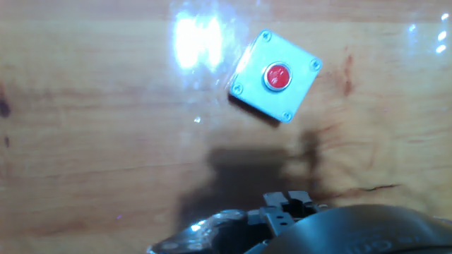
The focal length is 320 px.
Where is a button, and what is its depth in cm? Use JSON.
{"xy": [277, 75], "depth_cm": 32.4}
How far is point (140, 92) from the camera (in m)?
0.410
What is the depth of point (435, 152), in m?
0.442
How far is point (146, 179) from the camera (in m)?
0.424
